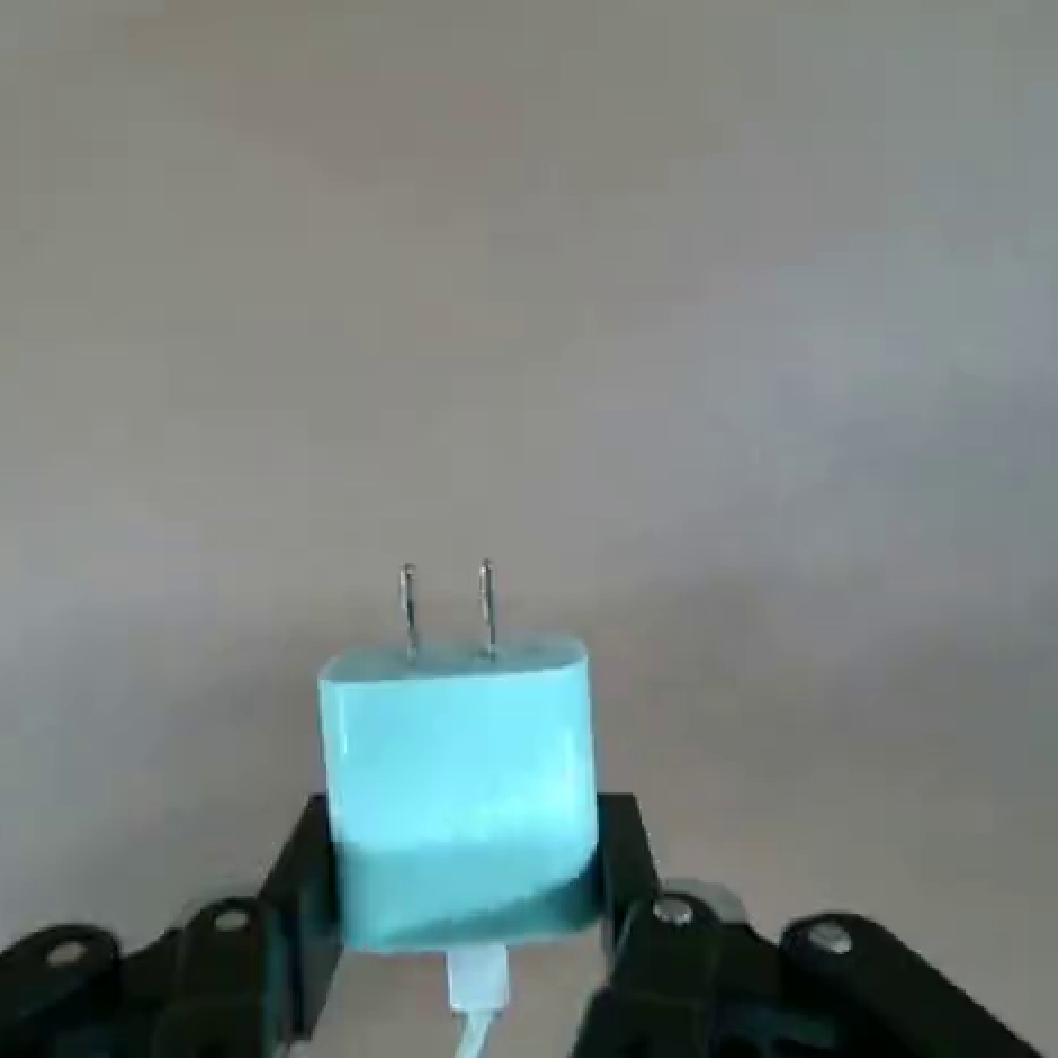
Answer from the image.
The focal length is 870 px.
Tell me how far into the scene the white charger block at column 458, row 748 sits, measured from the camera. ~12 centimeters
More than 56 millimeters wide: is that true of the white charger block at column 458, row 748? No
